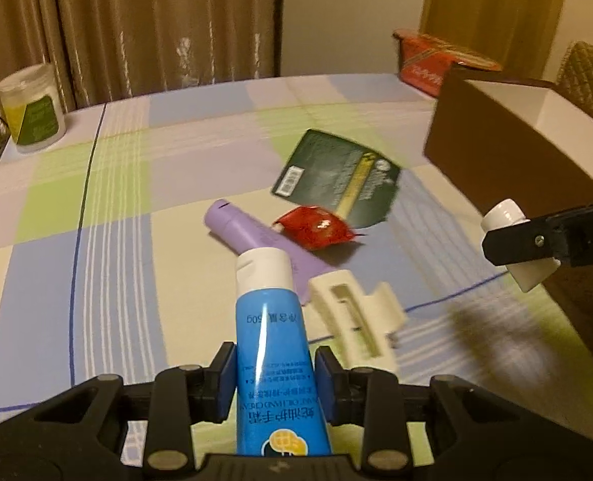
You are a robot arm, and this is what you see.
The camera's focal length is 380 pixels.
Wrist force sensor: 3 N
Q1. What's the range from the camera to the tablecloth at x=48, y=253? I need it in cm. A rough figure will do. Don't use digits.
A1. thirty centimetres

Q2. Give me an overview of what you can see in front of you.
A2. A table covered with a plaid cloth in pastel colours holds a purple tube, a shiny red wrapped item, a dark green card-like packet and a cream plastic piece, with a blue tube close to the camera. An open brown box stands on the right, where a dark gripper arm reaches in with a white object. A jar with a green label and a red package sit farther back, and brown curtains hang behind the table.

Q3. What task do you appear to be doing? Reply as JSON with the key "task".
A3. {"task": "picking up small items from the table, possibly to put them in the box"}

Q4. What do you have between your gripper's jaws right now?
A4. A blue tube with a white cap

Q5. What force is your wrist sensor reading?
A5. My wrist force sensor reads 3 N.

